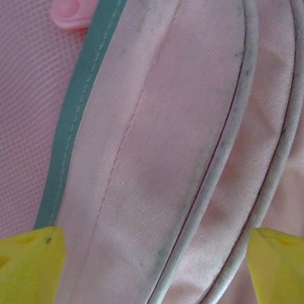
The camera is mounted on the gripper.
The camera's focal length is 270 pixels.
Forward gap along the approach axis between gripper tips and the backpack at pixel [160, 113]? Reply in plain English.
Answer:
Projected onto the approach axis, the distance from the fingertips to the backpack at pixel [160, 113] comes to 0.8 in.
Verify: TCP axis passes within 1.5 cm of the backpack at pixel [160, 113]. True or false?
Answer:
false
